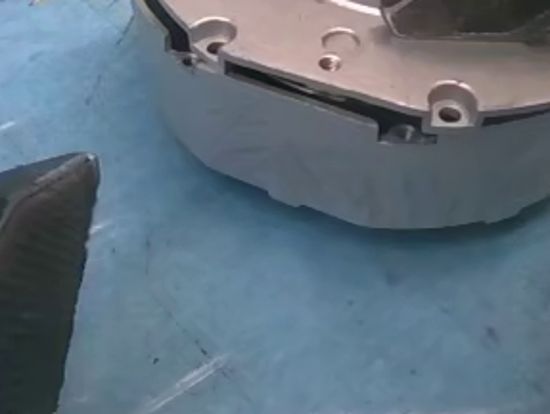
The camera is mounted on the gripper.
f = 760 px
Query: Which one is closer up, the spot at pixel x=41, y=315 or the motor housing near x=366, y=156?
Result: spot at pixel x=41, y=315
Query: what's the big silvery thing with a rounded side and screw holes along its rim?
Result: a metal housing, maybe for a motor
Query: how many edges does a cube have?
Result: twelve
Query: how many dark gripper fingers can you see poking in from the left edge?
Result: just one
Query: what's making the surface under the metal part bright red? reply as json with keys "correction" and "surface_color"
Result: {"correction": "the surface isn't red, it's blue", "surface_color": "blue"}
